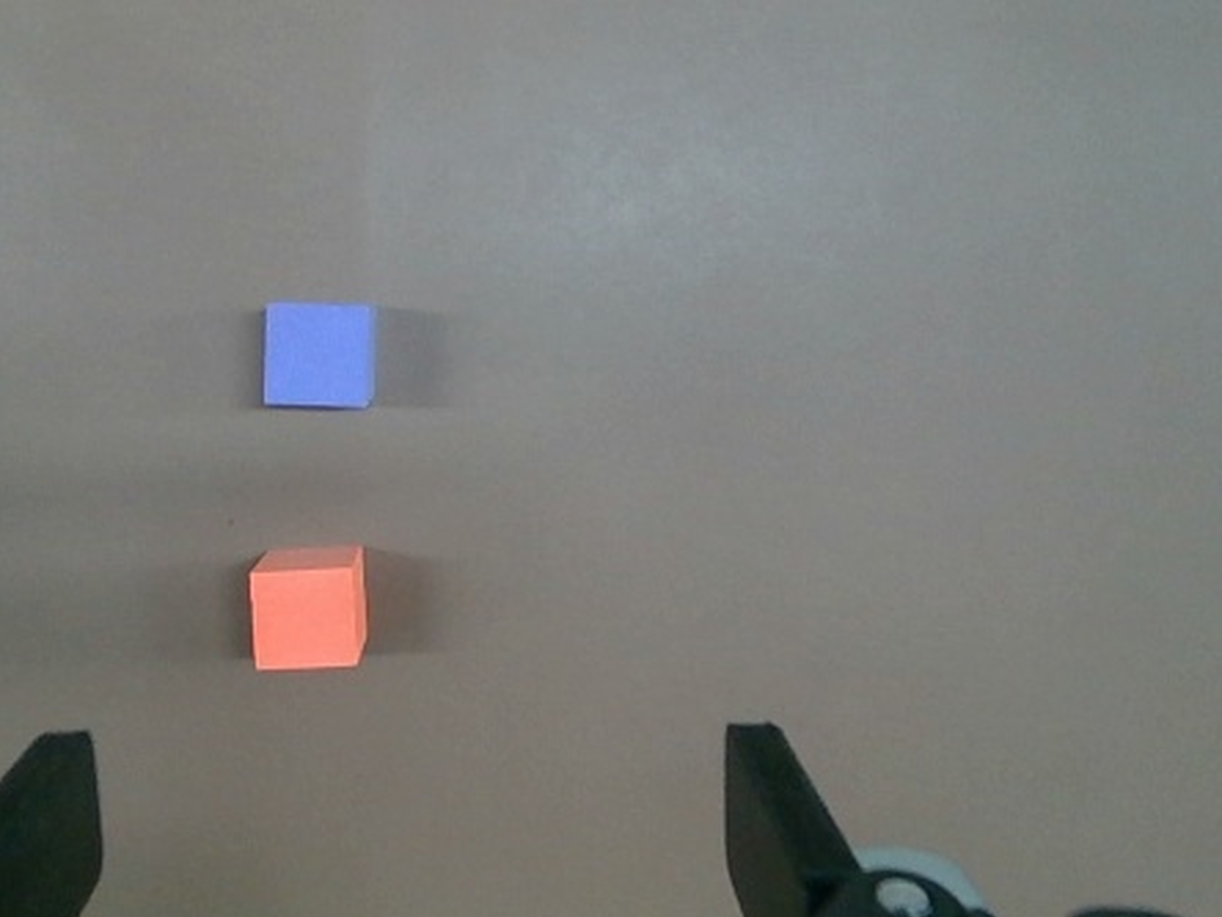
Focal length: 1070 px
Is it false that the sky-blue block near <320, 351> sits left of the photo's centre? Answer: no
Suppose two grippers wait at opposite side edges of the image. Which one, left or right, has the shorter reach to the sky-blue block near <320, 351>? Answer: left
